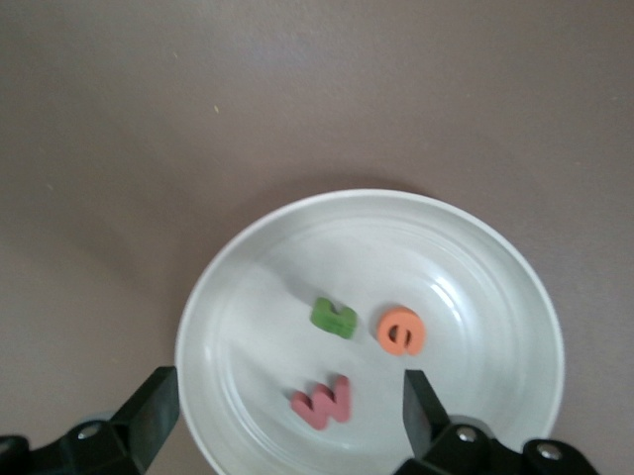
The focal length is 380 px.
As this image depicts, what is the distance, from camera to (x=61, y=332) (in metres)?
0.228

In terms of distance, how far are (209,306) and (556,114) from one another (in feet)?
0.667

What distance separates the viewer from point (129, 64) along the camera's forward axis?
197 millimetres

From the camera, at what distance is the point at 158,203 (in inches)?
8.29

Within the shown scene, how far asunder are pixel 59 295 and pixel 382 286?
18.8cm

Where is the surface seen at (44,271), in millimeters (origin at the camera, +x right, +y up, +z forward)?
(-161, -19, 221)

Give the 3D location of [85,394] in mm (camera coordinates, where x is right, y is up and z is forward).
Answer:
(-145, -97, 235)

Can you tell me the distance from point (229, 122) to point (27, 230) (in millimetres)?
133

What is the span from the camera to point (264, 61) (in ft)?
0.637

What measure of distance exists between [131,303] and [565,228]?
0.806 feet

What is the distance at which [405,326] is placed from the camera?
8.13 inches

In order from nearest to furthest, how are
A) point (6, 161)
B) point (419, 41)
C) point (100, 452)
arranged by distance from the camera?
1. point (100, 452)
2. point (419, 41)
3. point (6, 161)

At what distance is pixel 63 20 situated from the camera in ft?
0.638

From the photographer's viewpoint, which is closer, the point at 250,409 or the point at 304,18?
the point at 304,18

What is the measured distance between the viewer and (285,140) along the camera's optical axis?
201 millimetres

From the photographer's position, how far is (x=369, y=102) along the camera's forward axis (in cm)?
19.5

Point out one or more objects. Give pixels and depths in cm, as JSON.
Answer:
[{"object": "beige plate", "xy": [230, 278], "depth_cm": 19.9}]

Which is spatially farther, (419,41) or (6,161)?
(6,161)
